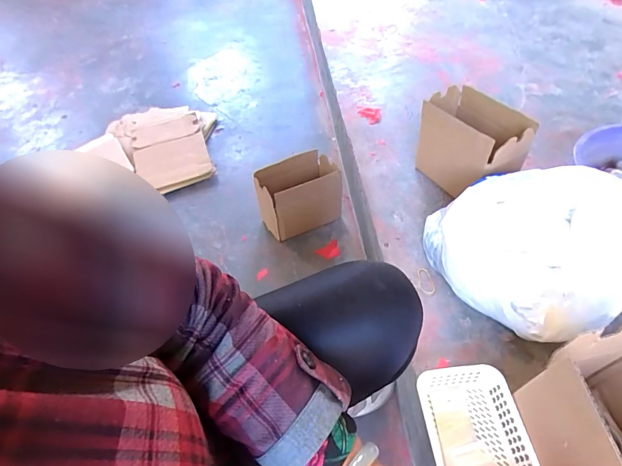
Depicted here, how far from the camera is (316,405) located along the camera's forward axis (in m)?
0.327

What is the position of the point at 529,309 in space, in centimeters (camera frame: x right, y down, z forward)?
(31.3, 11.0, 53.1)

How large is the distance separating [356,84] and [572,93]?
2.016ft

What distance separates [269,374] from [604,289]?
22.61 inches

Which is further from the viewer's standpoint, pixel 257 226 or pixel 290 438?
pixel 257 226

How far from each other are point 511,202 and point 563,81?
0.670 m

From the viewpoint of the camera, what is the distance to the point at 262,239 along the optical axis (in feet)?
3.483

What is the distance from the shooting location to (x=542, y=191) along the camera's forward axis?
651mm

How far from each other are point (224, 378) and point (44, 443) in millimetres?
161

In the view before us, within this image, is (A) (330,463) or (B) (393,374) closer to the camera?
(A) (330,463)

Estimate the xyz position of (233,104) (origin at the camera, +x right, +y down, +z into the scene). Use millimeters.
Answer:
(-329, -549, 1572)

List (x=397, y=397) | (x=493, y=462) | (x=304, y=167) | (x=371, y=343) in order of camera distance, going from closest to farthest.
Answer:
(x=371, y=343)
(x=493, y=462)
(x=397, y=397)
(x=304, y=167)

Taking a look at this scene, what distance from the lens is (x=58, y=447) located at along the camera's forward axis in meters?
0.174

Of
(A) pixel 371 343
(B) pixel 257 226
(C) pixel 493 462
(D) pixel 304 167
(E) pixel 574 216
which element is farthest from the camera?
(B) pixel 257 226

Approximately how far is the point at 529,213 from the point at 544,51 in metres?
0.809

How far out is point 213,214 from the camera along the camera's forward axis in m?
1.172

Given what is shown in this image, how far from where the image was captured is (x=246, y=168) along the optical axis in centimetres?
125.4

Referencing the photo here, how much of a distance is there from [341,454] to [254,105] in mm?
1435

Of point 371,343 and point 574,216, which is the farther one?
point 574,216

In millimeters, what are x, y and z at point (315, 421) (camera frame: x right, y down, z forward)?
(4, 162, 317)

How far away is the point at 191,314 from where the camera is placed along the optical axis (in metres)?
0.318

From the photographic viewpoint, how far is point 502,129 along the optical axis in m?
0.708

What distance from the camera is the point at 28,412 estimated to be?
165 mm
